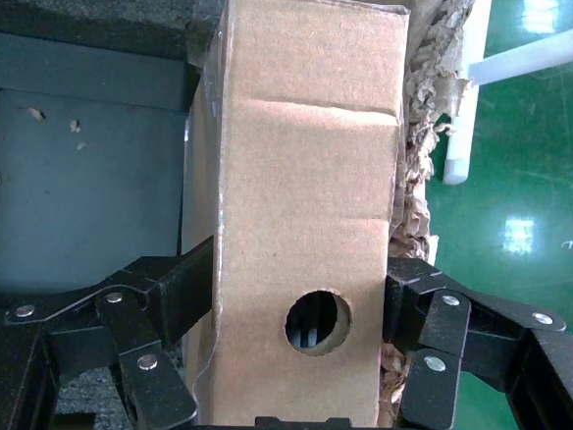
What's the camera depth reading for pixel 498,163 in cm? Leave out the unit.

122.0

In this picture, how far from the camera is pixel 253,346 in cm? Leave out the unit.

12.2

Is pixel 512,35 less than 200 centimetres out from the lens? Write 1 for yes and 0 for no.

1

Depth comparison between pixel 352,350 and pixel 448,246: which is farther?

pixel 448,246

